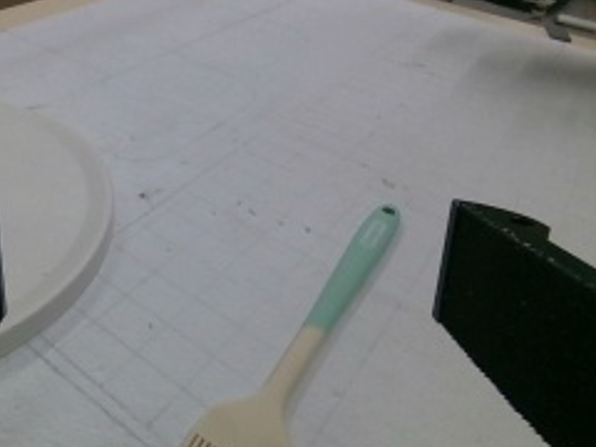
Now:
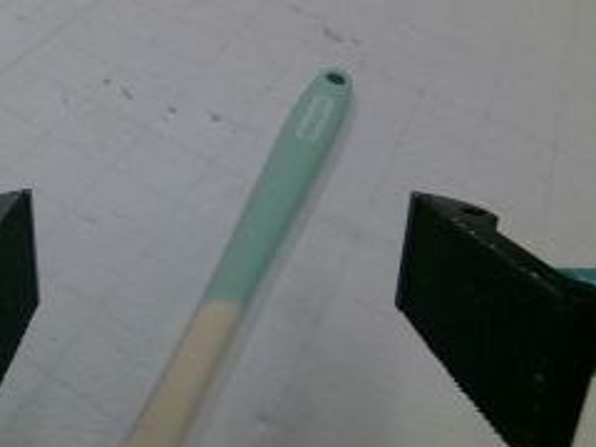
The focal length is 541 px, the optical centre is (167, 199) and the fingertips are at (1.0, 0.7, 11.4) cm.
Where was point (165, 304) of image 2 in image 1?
[279, 328]
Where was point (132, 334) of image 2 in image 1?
[260, 342]
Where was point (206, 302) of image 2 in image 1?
[304, 329]
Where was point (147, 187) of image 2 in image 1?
[266, 266]
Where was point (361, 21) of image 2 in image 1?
[409, 175]
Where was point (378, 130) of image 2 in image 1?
[417, 245]
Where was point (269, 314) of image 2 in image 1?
[342, 341]
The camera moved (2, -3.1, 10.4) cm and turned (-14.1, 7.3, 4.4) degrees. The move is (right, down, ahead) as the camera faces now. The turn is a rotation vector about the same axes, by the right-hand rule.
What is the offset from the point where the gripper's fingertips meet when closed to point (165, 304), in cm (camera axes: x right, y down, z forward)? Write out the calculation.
Same point in image 1: (279, 328)
Lens distortion: small
With the camera's turn undone = (279, 328) rotated by (14.1, -7.3, -4.4) degrees = (211, 185)
Parallax in y = 185 - 304 = -119 px
Pixels from centre = 185 - 199 = -14 px
Depth = (focal length * move down - pixels from centre * move ahead) / parallax = (541 * (-3.1) - (-14) * 10.4) / (-119) = (-1677.1 - (-145.6)) / (-119) = -1531.5 / (-119) = 12.9 cm
Right of the camera = (x - centre x) * depth / focal length = (165 - 167) * 12.9 / 541 = 0.0 cm
Down from the camera = (y - centre y) * depth / focal length = (304 - 199) * 12.9 / 541 = 2.5 cm
Offset = (right, down, depth) - fingertips = (0.0, 2.5, 12.9) - (1.0, 0.7, 11.4) = (-1.0, 1.8, 1.5) cm
Between the fingers? no
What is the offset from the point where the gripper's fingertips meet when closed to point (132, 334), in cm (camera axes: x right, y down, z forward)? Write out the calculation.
Same point in image 1: (260, 342)
Lens distortion: small
With the camera's turn undone = (260, 342) rotated by (14.1, -7.3, -4.4) degrees = (193, 200)
Parallax in y = 200 - 334 = -134 px
Pixels from centre = 200 - 199 = 1 px
Depth = (focal length * move down - pixels from centre * move ahead) / parallax = (541 * (-3.1) - 1 * 10.4) / (-134) = (-1677.1 - 10.4) / (-134) = -1687.5 / (-134) = 12.6 cm
Right of the camera = (x - centre x) * depth / focal length = (132 - 167) * 12.6 / 541 = -0.8 cm
Down from the camera = (y - centre y) * depth / focal length = (334 - 199) * 12.6 / 541 = 3.1 cm
Offset = (right, down, depth) - fingertips = (-0.8, 3.1, 12.6) - (1.0, 0.7, 11.4) = (-1.8, 2.4, 1.2) cm
Between the fingers? no
